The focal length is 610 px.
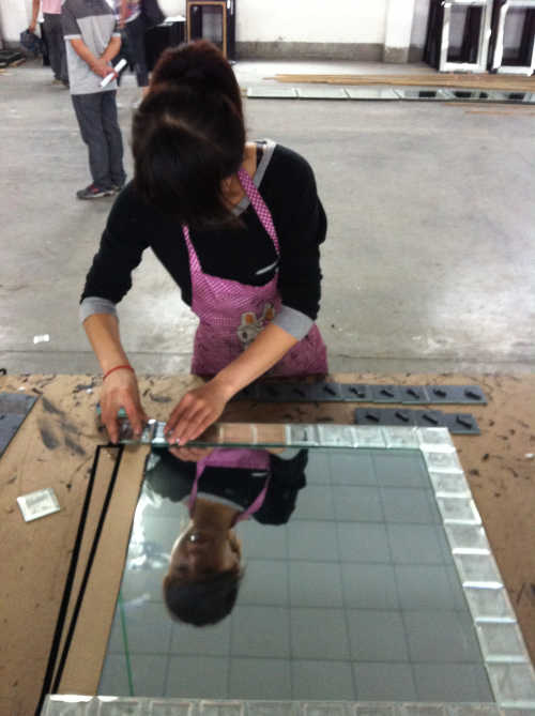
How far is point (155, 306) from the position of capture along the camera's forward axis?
9.53 ft

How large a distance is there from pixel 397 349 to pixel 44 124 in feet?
14.2

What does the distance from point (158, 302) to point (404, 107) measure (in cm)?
426

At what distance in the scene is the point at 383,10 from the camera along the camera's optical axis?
26.0 ft

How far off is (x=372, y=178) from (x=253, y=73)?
155 inches

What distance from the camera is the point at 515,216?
12.4 feet

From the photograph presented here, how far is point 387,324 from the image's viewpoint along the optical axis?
2.78 metres

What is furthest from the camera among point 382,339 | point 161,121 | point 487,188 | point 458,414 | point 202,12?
point 202,12

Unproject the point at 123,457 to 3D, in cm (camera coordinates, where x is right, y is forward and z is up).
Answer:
(-26, 108, -18)

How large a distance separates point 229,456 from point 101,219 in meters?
2.96

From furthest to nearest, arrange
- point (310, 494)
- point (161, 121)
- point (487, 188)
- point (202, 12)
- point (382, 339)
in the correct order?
point (202, 12), point (487, 188), point (382, 339), point (310, 494), point (161, 121)

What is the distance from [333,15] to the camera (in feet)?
26.1

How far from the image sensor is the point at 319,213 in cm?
127

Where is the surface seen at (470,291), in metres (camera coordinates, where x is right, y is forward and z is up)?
(1.00, 3.02, 0.33)

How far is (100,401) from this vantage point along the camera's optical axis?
4.07ft

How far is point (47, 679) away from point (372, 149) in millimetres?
4762

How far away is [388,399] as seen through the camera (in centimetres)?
129

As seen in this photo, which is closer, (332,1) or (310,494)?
(310,494)

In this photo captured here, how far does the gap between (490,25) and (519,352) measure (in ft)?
20.9

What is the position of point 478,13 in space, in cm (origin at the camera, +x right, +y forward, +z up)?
(260, 750, 424)

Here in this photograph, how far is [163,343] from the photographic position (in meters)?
2.65

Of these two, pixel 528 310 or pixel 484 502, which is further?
pixel 528 310

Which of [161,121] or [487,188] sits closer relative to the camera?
[161,121]
